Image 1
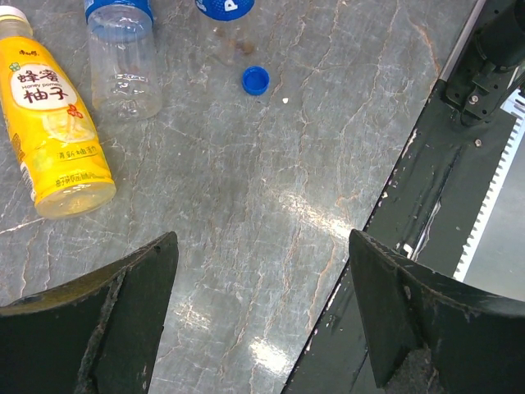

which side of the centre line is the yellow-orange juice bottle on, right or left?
left
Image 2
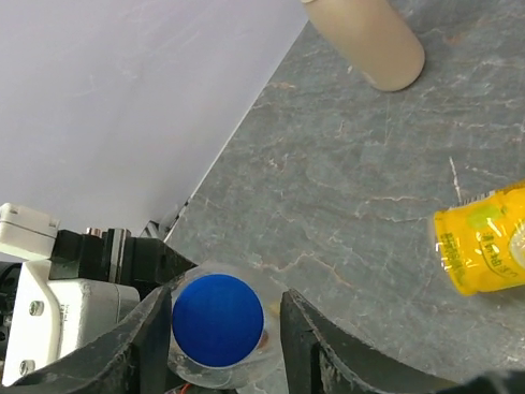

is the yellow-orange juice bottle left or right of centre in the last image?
right
